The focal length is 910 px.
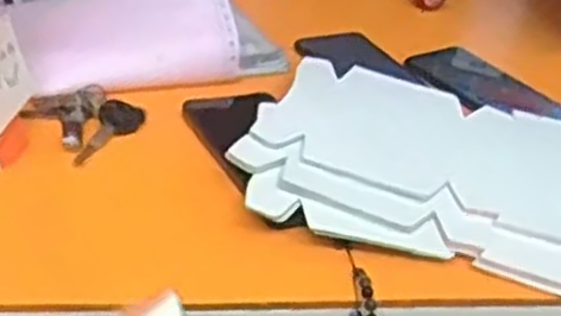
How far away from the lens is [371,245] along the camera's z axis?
0.580m

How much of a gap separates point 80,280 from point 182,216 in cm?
8.6

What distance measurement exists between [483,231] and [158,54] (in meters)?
0.319

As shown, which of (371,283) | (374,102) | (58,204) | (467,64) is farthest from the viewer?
(467,64)

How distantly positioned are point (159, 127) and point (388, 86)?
0.658ft

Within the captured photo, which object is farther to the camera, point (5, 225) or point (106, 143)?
point (106, 143)

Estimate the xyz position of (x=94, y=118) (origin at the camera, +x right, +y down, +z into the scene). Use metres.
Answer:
(-0.137, -0.029, 0.680)

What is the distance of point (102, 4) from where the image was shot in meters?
0.760

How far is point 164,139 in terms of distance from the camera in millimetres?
675

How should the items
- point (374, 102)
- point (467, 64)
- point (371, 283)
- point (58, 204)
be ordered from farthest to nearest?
point (467, 64)
point (374, 102)
point (58, 204)
point (371, 283)

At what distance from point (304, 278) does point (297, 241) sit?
2.9 cm

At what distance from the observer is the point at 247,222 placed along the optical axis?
1.965 feet

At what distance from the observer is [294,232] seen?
585mm

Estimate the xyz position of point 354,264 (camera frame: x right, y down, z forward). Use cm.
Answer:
(4.7, 6.7, 56.6)

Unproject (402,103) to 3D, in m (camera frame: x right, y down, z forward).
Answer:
(0.099, -0.044, 0.737)

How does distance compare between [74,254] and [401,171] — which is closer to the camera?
[74,254]

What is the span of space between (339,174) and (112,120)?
0.577ft

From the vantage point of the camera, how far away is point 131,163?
2.134 ft

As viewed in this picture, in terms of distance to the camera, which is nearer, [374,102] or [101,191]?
[101,191]

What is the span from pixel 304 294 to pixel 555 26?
694 mm

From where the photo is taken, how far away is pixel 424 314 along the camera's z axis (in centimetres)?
55.3

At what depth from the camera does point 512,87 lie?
802 millimetres

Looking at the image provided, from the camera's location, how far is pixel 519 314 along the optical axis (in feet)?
1.843
